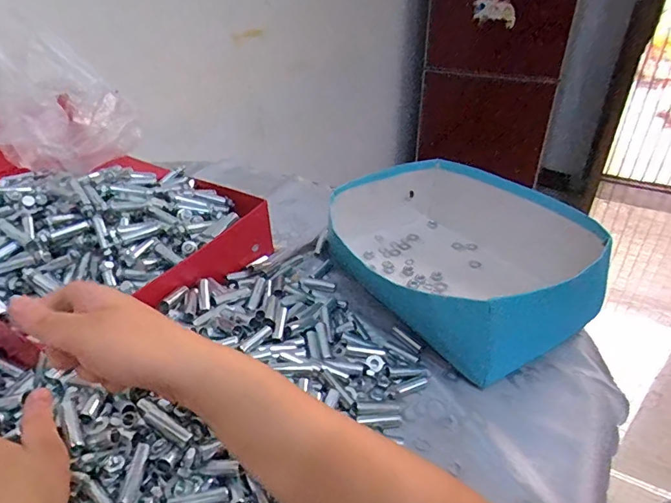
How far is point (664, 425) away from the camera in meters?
1.29

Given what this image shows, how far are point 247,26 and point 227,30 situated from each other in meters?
0.08

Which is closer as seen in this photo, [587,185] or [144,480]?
[144,480]

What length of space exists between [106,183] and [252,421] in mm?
412

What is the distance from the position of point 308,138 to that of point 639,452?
128.4 cm

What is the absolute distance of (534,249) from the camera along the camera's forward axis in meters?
0.58

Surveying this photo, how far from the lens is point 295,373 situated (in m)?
0.41

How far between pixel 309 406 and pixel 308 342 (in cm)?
18.5

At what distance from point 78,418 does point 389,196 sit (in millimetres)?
488

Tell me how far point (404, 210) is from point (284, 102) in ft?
2.52

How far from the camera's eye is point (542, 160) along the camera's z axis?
2075 mm

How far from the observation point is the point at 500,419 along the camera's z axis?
0.41 m

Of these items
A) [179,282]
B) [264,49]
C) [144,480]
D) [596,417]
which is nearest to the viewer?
[144,480]

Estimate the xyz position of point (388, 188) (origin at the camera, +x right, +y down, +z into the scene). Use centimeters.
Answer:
(7.8, -9.3, 68.7)

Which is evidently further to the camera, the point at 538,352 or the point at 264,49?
the point at 264,49

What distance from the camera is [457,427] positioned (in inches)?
15.98

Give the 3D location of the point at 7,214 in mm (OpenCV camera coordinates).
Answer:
(-355, -40, 503)

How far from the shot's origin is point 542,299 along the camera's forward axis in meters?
0.41

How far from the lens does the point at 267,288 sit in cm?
51.3

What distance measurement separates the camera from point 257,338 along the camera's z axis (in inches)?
17.04

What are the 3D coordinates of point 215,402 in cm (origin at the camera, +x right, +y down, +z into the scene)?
(-6.7, 8.4, 25.8)

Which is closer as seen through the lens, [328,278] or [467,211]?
[328,278]

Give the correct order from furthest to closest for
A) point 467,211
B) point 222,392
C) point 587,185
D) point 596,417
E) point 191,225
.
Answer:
point 587,185, point 467,211, point 191,225, point 596,417, point 222,392
